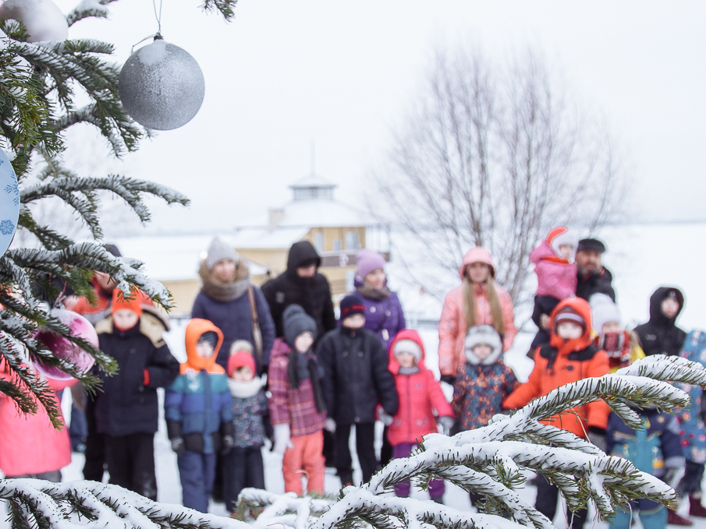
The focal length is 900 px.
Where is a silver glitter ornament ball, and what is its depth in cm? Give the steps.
Location: (161, 86)
Edges: (148, 45), (175, 127)
Size in pixels = sqrt((175 - 148)^2 + (127 - 45)^2) = 86 px
Real size ≈ 7.8 cm
Distance = focal length * real size / size in pixels = 900 * 7.8 / 86 = 81.6 cm
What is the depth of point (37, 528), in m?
0.679
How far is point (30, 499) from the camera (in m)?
0.661
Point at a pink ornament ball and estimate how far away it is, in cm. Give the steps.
Location: (66, 346)
Edges: (52, 379), (79, 314)
Size in pixels = sqrt((79 - 52)^2 + (379 - 314)^2) = 70 px
Real size ≈ 7.3 cm
Distance = focal length * real size / size in pixels = 900 * 7.3 / 70 = 93.9 cm
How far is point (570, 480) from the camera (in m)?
0.629
